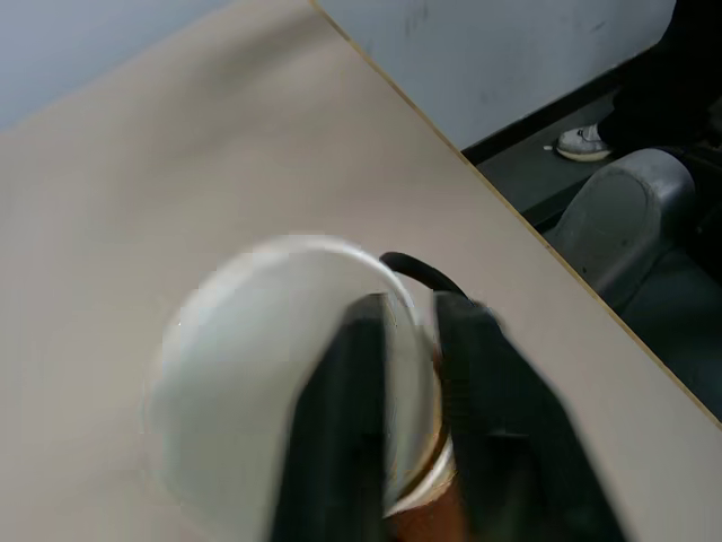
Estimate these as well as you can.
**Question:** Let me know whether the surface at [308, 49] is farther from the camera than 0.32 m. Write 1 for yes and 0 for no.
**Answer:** 1

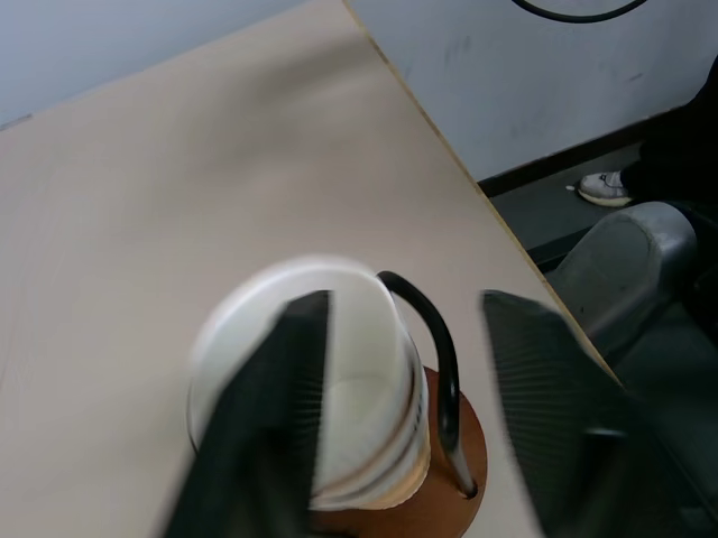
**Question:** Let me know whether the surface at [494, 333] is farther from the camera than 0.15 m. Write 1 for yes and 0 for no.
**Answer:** 0

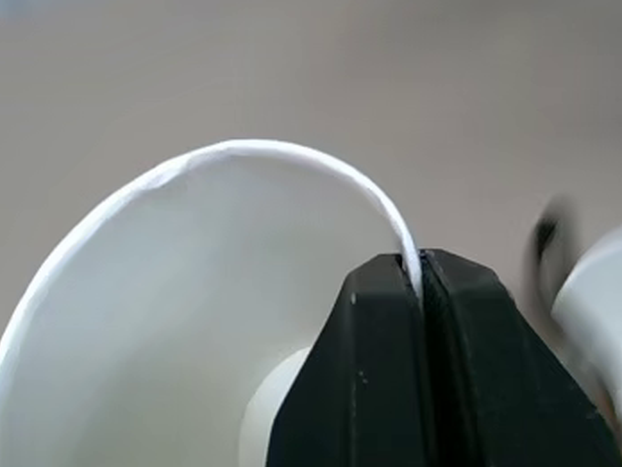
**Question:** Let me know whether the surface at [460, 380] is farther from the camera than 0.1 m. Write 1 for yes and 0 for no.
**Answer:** 0

